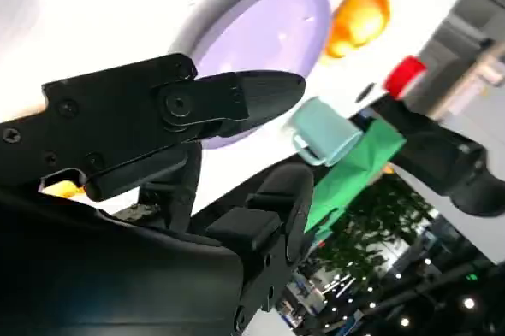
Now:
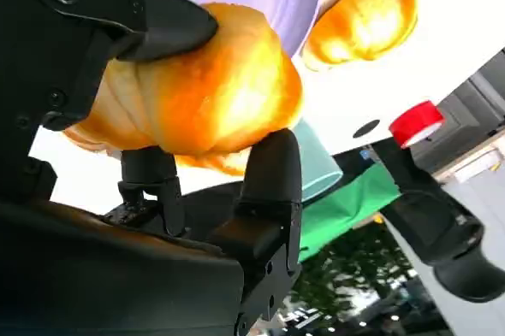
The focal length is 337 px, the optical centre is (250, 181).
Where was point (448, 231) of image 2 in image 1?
[455, 162]
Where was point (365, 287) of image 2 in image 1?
[392, 239]
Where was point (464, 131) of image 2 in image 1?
[447, 68]
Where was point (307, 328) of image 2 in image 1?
[349, 292]
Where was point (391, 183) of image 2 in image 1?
[395, 133]
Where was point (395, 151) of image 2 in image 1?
[391, 105]
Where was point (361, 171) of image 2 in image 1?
[367, 130]
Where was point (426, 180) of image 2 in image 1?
[424, 122]
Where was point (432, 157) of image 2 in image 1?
[424, 100]
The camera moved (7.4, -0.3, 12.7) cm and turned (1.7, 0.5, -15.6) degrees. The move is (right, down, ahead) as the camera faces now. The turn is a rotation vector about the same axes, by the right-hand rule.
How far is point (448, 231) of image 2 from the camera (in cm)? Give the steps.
In image 1: (455, 162)
Lens distortion: small
Without the rotation = (455, 162) rotated by (-1.7, -0.5, 15.6) degrees = (447, 227)
Parallax in y = 227 - 231 = -4 px, too small to triangulate
Depth: about 130.1 cm
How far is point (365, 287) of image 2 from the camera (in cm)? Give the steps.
In image 1: (392, 239)
Lens distortion: small
Without the rotation = (392, 239) rotated by (-1.7, -0.5, 15.6) degrees = (367, 285)
Parallax in x = 367 - 365 = 2 px, too small to triangulate
Depth: about 380.7 cm
